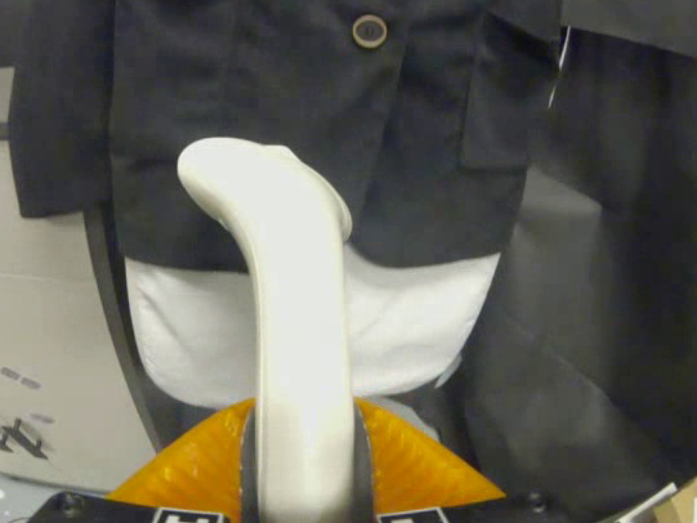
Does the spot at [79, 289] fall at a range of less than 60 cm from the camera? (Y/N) Y.
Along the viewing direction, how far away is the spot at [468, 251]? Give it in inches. 13.7
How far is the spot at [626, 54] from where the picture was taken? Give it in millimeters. 604
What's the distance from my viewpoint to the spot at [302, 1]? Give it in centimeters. 21.1
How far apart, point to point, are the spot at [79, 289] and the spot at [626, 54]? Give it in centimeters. 102.2
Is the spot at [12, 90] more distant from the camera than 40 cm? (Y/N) N.
